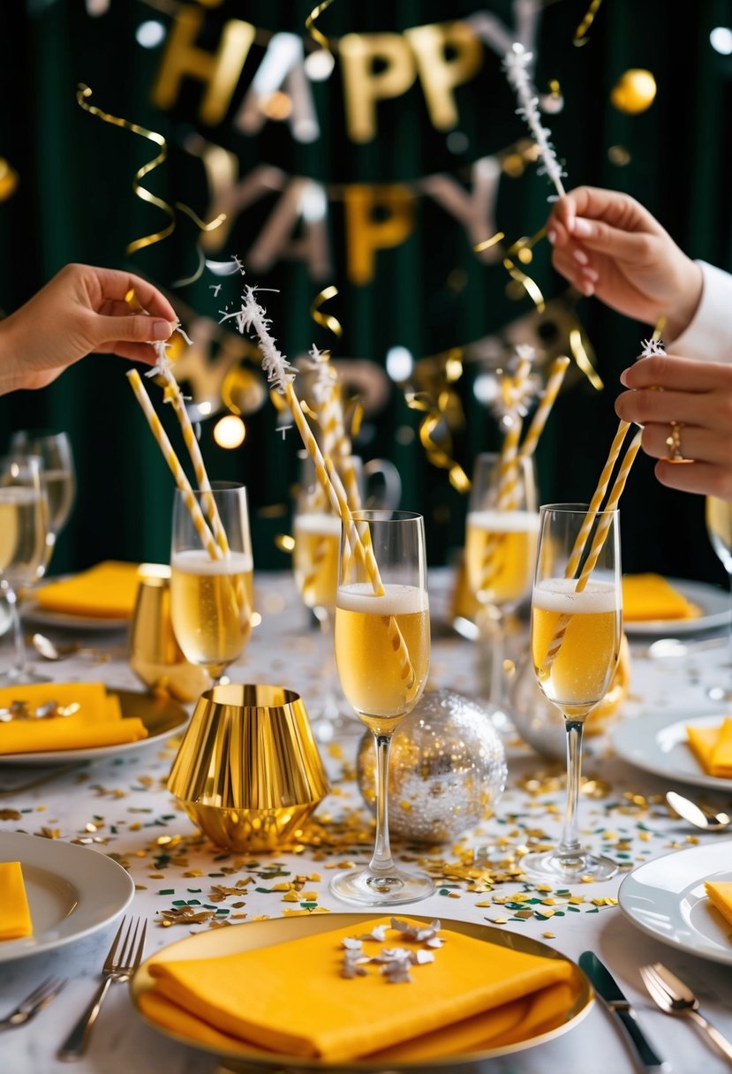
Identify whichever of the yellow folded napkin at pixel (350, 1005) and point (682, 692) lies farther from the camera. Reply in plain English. Of the yellow folded napkin at pixel (350, 1005) and point (682, 692), the one with the larger depth is point (682, 692).
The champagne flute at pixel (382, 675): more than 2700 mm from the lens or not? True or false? false
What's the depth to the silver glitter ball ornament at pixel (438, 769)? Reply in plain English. The silver glitter ball ornament at pixel (438, 769) has a depth from the camera of 1138 mm.
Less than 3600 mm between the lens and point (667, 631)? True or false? true
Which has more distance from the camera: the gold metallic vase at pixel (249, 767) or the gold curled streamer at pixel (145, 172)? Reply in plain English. Depth comparison of the gold curled streamer at pixel (145, 172) and the gold metallic vase at pixel (249, 767): the farther is the gold curled streamer.
